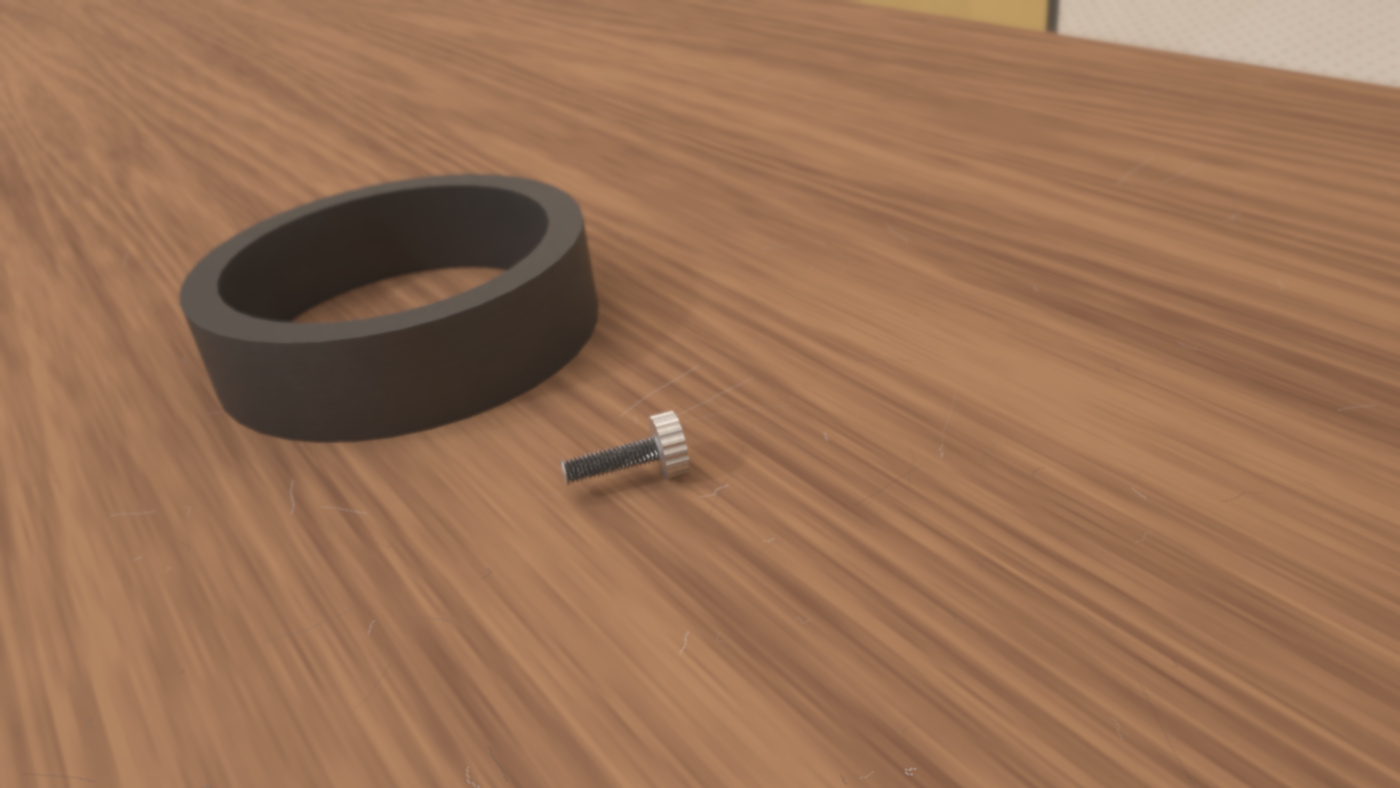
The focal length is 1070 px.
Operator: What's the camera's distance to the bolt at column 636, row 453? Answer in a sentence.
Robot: Its depth is about 0.20 metres.
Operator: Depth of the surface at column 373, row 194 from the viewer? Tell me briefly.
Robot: Depth: 0.28 metres.
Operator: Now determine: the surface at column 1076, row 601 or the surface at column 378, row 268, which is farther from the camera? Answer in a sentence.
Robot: The surface at column 378, row 268 is more distant.
